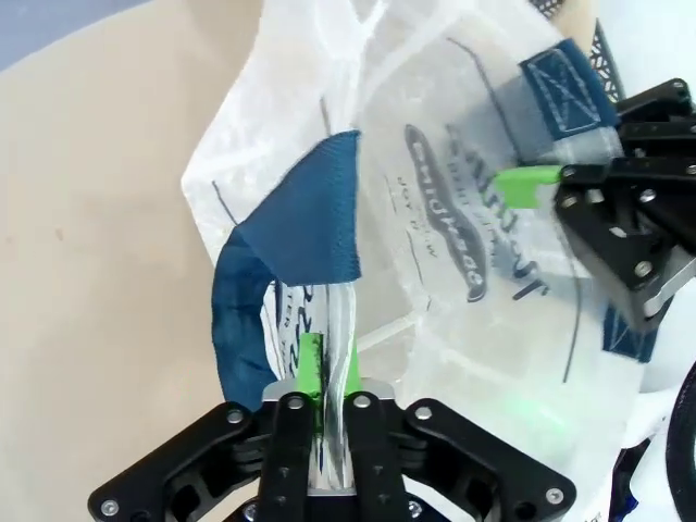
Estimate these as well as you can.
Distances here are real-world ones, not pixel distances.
Can you estimate how far the point at [173, 45] is from the point at [136, 152]?

approximately 4.8 inches

I'd like the distance from the camera to the point at [481, 463].

approximately 3.5 inches

Roughly how far is the point at [613, 70] from the point at [397, 504] in the actual scene?

approximately 12.1 inches

Would the point at [54, 280] be farther from the viewpoint than the point at [317, 414]?

yes

How far would I have to move to get from the point at [54, 280] to the point at [481, 463] in a straight line?

approximately 15.1 inches

Quick one: the point at [613, 70] nearer the lens than the point at [136, 152]?

yes

Could you estimate how far the point at [397, 504] is from the camera?

approximately 2.9 inches

